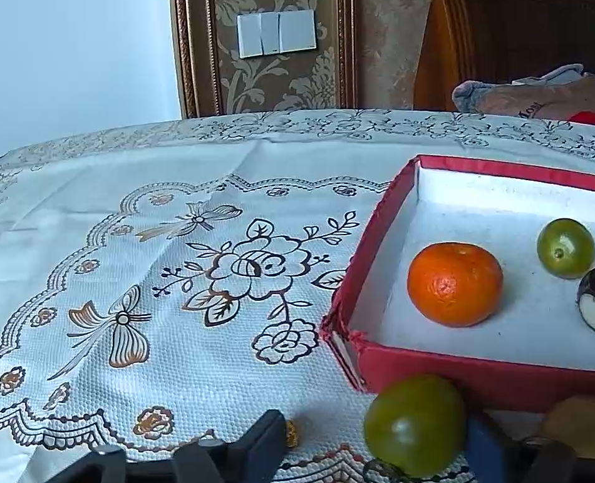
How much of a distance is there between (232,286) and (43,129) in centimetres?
76.6

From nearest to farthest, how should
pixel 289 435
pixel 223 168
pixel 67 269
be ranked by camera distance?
pixel 289 435, pixel 67 269, pixel 223 168

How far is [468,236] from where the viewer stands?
0.274 meters

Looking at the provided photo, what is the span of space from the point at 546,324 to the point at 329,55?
89.8cm

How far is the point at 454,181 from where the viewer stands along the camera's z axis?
304 mm

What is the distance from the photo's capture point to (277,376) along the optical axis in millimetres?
189

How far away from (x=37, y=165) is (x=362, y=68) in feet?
2.638

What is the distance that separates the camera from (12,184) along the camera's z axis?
49.4 centimetres

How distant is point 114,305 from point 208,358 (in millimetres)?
77

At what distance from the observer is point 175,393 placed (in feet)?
0.612

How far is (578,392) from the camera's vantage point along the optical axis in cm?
13.7

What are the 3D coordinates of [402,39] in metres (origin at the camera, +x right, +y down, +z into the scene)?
(0.250, -0.531, 1.117)

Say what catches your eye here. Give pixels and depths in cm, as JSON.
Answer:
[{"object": "green fruit", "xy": [415, 427], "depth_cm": 13.1}]

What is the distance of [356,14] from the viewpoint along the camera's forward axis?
3.241 ft

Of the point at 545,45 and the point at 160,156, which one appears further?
the point at 545,45

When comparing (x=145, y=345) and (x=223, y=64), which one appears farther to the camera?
(x=223, y=64)

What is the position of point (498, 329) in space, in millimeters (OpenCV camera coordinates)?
(91, 39, 198)

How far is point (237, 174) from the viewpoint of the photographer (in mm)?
401
